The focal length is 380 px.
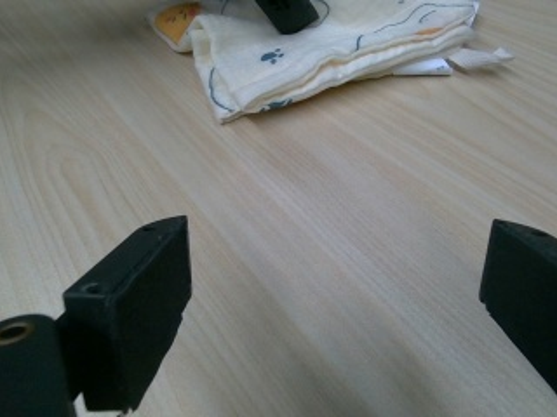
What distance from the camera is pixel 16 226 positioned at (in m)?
0.173

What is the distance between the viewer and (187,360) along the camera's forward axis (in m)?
0.133

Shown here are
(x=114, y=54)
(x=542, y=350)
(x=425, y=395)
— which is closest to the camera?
(x=542, y=350)

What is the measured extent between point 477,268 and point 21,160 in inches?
8.61

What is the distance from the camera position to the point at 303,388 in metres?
0.124

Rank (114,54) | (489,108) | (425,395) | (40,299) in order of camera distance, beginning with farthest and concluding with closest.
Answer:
(114,54), (489,108), (40,299), (425,395)

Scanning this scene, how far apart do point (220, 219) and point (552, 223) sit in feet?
0.454

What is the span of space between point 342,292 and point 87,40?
23.7 cm

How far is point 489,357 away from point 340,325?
51 mm

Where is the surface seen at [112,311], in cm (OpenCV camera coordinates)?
(-2.6, 1.7, 6.2)

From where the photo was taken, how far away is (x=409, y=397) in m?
0.119

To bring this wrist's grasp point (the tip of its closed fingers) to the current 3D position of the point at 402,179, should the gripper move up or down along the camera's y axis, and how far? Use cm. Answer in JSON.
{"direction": "up", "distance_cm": 1.9}

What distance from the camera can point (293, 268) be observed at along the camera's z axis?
14.9 cm

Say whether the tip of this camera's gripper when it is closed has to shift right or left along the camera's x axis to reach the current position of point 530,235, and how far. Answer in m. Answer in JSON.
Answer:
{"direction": "right", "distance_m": 0.041}

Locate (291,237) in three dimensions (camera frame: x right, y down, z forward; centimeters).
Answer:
(0.6, 1.2, 15.7)

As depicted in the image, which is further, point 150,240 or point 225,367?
point 225,367

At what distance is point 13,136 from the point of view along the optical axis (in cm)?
20.8

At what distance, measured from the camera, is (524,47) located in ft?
0.702

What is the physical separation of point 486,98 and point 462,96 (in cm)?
1.2

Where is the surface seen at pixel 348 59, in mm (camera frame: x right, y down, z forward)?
(38, -80, 201)

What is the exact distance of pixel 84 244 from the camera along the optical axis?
6.47 inches

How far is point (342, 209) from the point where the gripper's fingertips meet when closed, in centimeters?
5.2

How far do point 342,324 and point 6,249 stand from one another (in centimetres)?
14.4

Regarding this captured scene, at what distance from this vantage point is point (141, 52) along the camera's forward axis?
0.797 feet

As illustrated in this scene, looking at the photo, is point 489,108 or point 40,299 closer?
point 40,299

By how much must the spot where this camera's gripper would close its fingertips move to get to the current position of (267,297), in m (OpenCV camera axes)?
(-0.019, 0.027, 0.031)

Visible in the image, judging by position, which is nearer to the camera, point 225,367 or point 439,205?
point 225,367
